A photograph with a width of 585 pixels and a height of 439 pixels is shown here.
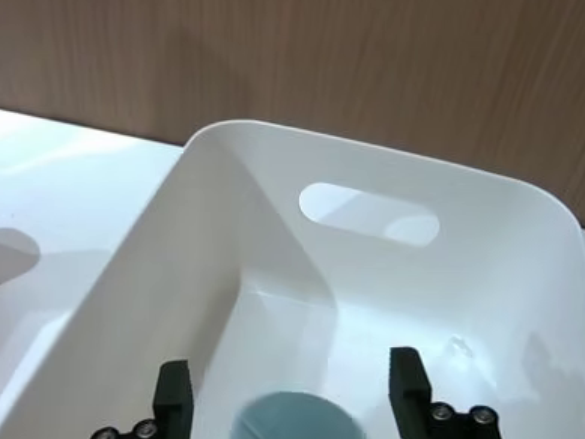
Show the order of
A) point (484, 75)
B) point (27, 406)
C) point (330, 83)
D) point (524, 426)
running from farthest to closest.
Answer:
point (330, 83) → point (484, 75) → point (524, 426) → point (27, 406)

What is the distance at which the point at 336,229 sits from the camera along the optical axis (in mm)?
345

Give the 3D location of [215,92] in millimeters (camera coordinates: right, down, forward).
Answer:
(-59, -98, 452)

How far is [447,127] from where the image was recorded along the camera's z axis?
0.430 meters

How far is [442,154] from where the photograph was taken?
0.448 metres

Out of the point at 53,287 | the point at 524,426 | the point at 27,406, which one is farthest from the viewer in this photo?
the point at 53,287

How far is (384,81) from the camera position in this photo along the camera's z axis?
41.6 centimetres

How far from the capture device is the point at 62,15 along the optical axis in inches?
16.91

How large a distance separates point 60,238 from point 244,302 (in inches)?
5.30

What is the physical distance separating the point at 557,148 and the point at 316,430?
0.894 ft

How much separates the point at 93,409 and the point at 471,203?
20.7 cm

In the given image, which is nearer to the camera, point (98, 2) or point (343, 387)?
point (343, 387)

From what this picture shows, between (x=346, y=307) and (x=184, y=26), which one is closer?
(x=346, y=307)

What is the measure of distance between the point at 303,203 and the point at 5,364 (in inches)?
7.34

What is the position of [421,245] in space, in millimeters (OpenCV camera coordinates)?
(73, 15, 336)

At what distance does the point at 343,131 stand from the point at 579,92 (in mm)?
164

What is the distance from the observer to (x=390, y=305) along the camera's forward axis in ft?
1.204

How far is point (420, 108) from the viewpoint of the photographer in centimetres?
42.5

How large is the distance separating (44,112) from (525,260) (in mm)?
398

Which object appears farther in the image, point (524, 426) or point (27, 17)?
point (27, 17)

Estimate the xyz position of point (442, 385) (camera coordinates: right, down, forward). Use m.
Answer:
(0.085, 0.094, 0.342)

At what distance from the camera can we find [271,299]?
37.7cm

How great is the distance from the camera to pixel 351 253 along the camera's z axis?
0.353 meters
